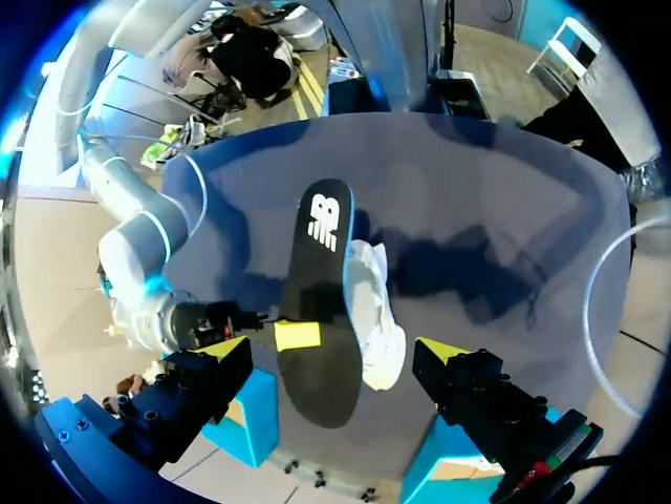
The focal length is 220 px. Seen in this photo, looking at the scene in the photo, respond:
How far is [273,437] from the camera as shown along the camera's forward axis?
476 mm

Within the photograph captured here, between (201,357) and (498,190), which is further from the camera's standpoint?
(498,190)

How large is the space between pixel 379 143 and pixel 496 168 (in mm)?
251

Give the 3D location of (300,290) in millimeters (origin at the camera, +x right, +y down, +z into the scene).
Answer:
(-32, 32, 209)

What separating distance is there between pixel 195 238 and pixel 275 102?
1.40 meters

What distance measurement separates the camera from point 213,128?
1.62 meters

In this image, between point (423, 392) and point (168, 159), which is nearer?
point (423, 392)

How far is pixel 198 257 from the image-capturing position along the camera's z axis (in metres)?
0.59

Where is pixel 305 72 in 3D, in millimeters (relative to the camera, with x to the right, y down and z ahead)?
(-225, -1468, 1311)

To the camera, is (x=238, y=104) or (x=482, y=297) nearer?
(x=482, y=297)

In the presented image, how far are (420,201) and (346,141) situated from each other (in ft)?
0.67

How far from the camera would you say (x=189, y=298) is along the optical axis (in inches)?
10.39

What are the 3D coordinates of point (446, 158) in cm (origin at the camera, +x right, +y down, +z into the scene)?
(22.0, -19.4, 36.4)

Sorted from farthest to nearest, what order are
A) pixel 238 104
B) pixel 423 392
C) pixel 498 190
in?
pixel 238 104 → pixel 423 392 → pixel 498 190

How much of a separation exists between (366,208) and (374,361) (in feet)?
0.92

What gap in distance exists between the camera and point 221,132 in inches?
62.13

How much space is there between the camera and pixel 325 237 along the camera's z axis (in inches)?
8.28

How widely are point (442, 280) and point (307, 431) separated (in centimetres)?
52.7

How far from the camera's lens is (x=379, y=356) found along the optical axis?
0.33 metres

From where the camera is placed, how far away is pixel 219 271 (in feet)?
1.83

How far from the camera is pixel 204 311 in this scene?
0.20 metres

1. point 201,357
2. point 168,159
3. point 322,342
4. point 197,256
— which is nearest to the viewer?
point 201,357

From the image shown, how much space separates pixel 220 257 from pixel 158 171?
3.868 feet
